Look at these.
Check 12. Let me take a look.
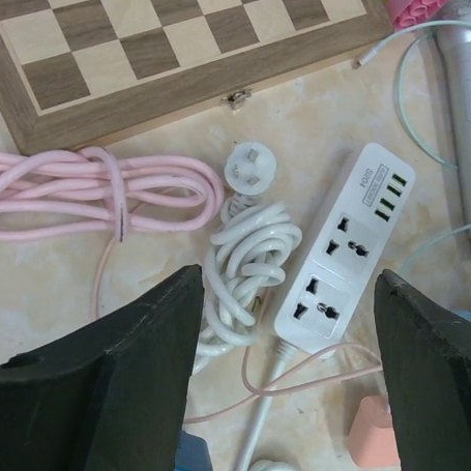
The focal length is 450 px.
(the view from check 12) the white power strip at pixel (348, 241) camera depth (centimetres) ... 32
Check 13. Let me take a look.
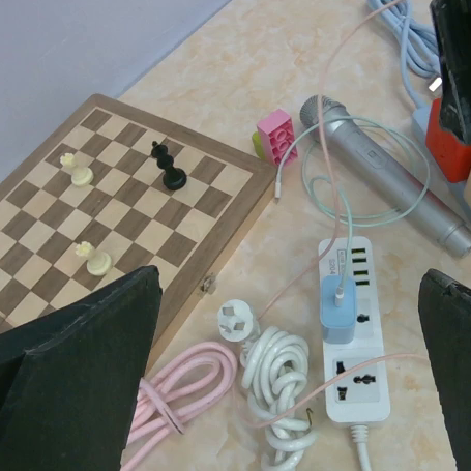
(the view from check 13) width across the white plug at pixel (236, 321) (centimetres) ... 3
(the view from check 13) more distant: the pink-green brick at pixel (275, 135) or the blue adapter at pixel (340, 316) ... pink-green brick
